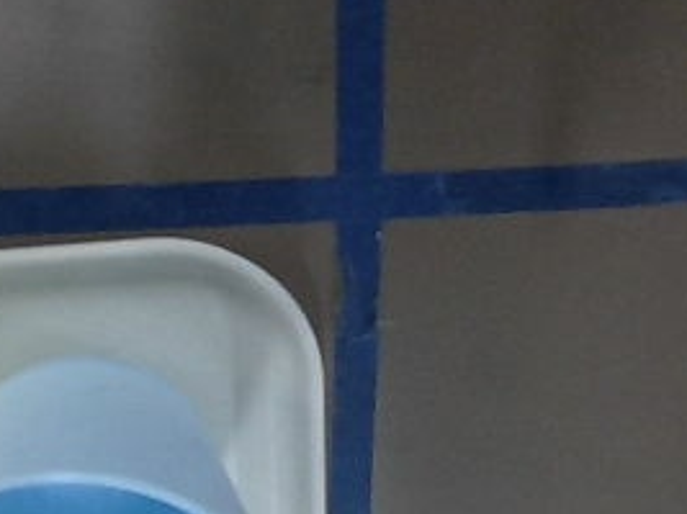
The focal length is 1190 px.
The camera's distance to the surface at (441, 314) comes out to 29 cm.
Along the camera's viewing axis, the surface at (99, 332) is 27 cm out.
From where the picture was taken, the surface at (212, 181) is about 27 cm away.
